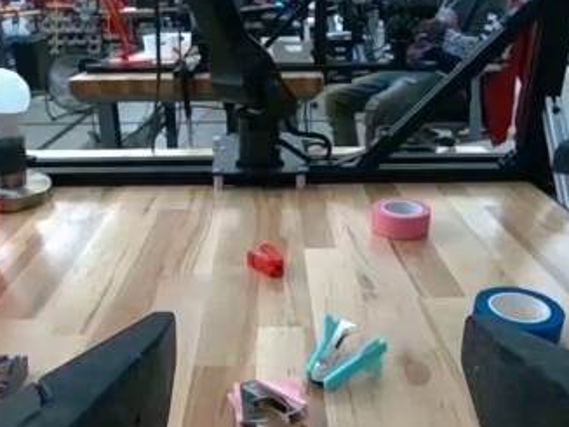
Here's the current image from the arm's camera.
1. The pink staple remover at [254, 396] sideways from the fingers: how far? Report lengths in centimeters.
2 centimeters left
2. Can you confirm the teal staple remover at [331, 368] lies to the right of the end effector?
Yes
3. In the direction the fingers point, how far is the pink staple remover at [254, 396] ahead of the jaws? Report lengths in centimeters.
Approx. 20 centimeters
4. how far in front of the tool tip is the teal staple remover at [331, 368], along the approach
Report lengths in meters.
Approx. 0.24 meters
